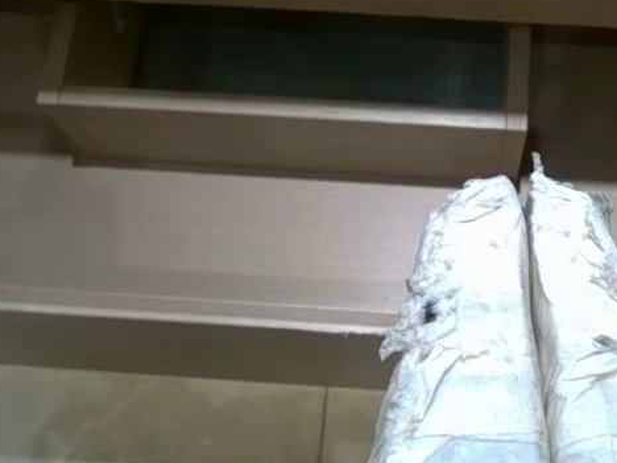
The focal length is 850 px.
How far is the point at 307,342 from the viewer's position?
63.3 centimetres

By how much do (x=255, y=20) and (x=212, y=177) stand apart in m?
0.200

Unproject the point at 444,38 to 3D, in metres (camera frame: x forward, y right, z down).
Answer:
(0.907, 0.150, -0.208)

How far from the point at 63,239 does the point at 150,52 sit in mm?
225

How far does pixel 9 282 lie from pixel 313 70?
36.7cm

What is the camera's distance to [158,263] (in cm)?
83.9

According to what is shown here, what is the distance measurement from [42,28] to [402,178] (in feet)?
1.354

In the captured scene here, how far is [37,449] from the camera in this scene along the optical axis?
3.472 feet

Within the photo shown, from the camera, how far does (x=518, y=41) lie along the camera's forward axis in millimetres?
722

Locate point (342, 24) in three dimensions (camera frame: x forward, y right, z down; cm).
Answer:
(92.8, 4.0, -22.4)

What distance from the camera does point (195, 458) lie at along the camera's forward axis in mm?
1028

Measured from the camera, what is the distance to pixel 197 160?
84.9cm

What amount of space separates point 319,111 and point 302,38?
0.224 m

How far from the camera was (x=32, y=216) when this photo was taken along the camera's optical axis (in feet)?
2.855

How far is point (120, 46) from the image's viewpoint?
2.903 ft

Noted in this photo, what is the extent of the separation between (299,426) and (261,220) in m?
0.309

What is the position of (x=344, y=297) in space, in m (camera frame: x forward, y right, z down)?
(0.803, 0.037, 0.064)

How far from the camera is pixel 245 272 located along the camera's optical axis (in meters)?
0.824
